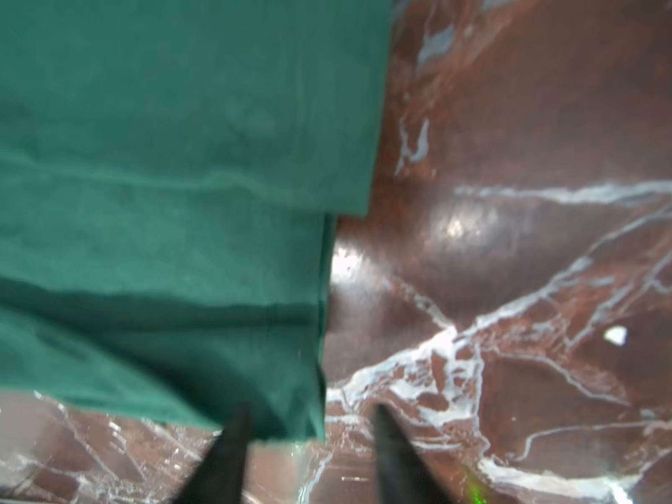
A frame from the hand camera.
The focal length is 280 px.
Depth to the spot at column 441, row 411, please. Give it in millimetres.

That's 132 mm.

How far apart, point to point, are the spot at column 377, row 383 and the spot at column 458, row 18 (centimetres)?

Straight line: 12.0 cm.

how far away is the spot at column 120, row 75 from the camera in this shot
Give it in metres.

Close to 0.066 m.

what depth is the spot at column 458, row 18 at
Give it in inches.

I'd say 2.5 in.

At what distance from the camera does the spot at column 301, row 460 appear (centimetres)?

Somewhere near 17.3 cm.

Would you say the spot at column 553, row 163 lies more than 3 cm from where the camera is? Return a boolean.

true

